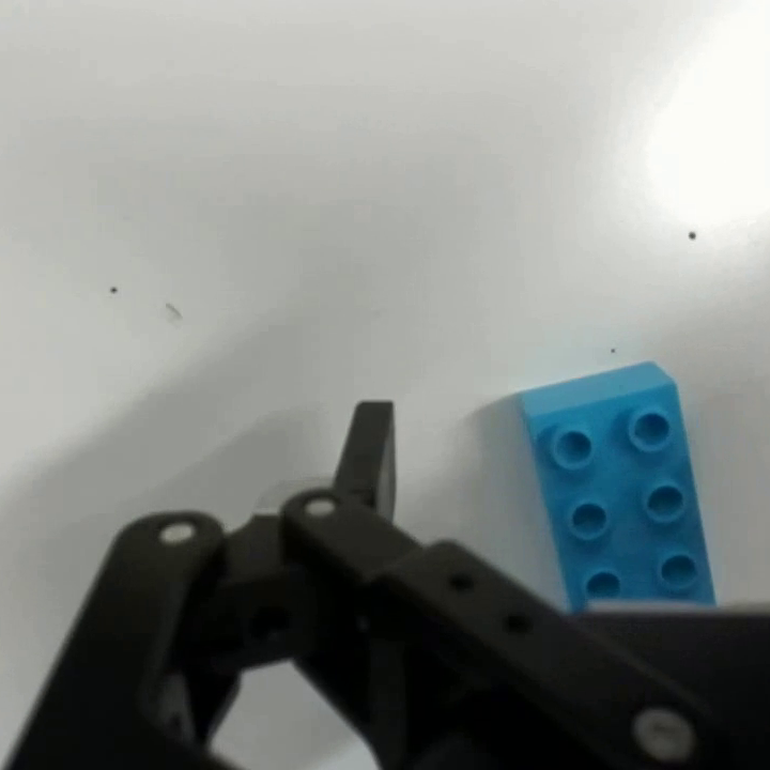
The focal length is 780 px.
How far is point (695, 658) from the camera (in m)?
0.09
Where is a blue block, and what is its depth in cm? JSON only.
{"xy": [624, 491], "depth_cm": 17.6}
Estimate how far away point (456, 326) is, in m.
0.19
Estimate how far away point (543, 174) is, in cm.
18.1
